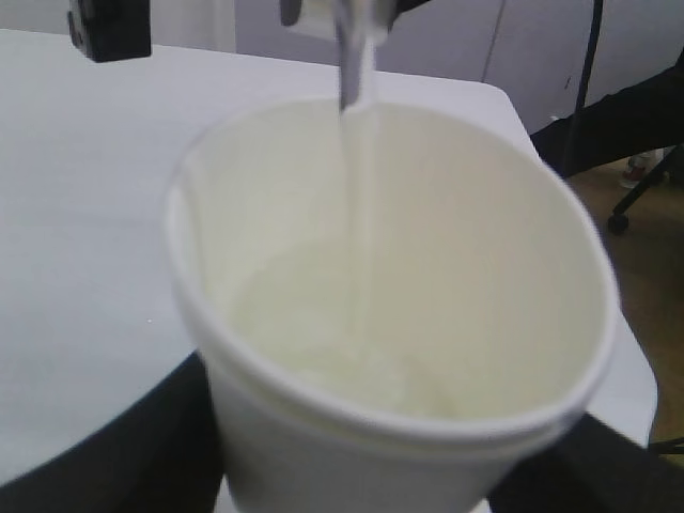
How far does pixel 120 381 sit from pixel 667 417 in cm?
126.6

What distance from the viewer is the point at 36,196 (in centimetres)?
33.3

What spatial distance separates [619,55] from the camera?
1.63 m

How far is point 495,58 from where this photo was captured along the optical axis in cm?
163.1

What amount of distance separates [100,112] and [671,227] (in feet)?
6.12

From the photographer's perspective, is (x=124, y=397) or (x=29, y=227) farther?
(x=29, y=227)

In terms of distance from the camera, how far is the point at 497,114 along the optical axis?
523mm

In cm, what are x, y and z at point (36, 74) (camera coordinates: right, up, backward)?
(-28.1, 15.2, -49.0)

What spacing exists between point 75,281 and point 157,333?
0.06 metres

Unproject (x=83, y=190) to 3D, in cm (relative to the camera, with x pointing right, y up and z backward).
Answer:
(-16.7, 3.1, -34.3)

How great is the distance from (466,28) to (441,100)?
1.15m

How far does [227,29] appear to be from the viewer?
1397mm

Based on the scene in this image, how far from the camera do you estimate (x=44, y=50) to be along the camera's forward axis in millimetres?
540

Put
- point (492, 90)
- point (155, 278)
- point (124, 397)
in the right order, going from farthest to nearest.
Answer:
point (492, 90), point (155, 278), point (124, 397)

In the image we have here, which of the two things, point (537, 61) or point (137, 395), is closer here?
point (137, 395)

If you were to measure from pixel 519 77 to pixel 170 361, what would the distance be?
5.531 ft

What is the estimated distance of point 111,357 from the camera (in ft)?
0.78

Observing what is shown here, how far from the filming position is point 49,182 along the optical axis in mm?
347

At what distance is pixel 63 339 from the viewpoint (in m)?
0.24

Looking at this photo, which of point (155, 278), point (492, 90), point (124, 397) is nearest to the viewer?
point (124, 397)

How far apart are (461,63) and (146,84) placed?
131.3 centimetres

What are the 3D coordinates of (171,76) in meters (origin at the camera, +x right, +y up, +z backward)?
(-0.168, 0.160, -0.520)
